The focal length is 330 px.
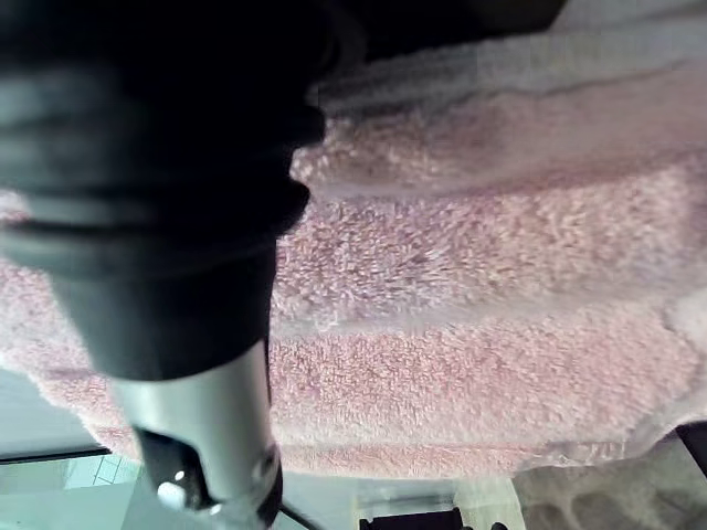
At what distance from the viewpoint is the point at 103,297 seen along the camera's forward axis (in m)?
0.085

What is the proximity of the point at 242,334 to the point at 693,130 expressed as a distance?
174mm

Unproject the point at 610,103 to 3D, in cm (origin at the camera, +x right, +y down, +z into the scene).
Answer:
(9.4, -6.1, 11.7)

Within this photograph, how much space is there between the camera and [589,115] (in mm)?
119

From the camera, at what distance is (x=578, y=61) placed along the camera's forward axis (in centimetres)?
11.1

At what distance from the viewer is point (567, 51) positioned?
110 millimetres

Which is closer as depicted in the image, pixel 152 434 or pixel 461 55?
pixel 152 434

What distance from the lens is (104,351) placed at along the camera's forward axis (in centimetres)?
9.5

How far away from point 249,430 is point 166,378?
52 mm

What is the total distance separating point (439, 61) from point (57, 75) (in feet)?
0.525

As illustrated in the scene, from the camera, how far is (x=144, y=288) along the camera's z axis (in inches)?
2.65

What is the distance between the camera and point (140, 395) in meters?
0.102

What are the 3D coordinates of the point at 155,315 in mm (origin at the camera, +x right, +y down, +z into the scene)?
(-37, 8, 65)

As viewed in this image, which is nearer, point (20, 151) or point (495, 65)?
point (20, 151)

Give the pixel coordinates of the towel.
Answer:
(464, 331)

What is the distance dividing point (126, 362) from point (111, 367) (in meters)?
0.013

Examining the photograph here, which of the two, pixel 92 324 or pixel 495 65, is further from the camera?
pixel 495 65

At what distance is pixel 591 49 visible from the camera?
4.32 inches
